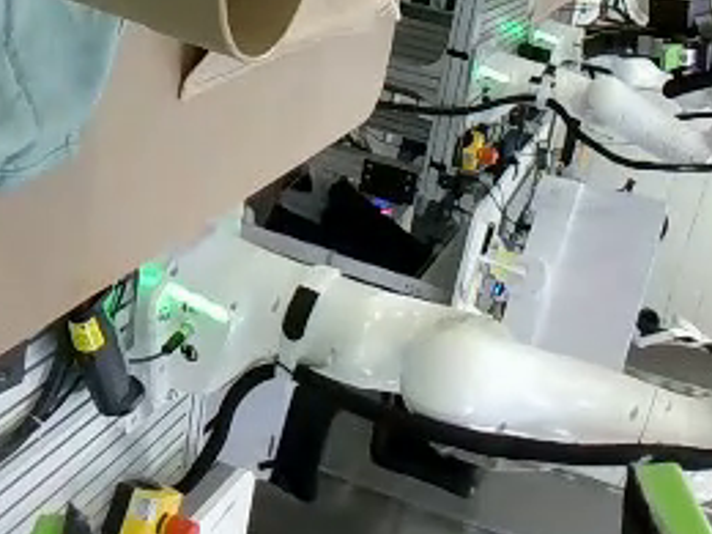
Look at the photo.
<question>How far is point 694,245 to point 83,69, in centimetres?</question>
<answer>456.0 cm</answer>
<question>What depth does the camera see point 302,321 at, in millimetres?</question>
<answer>1074 mm</answer>
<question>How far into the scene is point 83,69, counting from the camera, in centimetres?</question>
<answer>55.5 cm</answer>
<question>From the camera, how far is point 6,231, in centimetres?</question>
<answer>61.5 cm</answer>
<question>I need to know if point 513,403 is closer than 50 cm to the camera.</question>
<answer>No</answer>
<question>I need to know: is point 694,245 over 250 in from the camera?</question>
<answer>No</answer>
